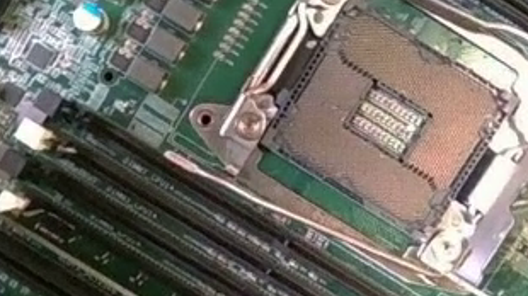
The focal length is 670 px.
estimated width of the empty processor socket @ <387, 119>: 6 cm
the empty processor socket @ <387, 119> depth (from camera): 20 cm
